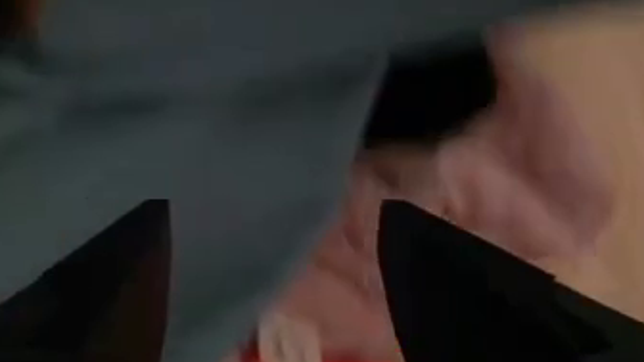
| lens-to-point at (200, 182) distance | 12.3 in |
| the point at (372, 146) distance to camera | 13.2 in |
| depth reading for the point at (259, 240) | 12.5 in |
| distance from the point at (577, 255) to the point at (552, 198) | 1.5 in |
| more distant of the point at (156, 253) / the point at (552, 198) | the point at (552, 198) |
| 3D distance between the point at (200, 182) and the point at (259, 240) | 1.6 in |
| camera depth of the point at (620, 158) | 15.8 in |
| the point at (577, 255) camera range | 14.6 in |
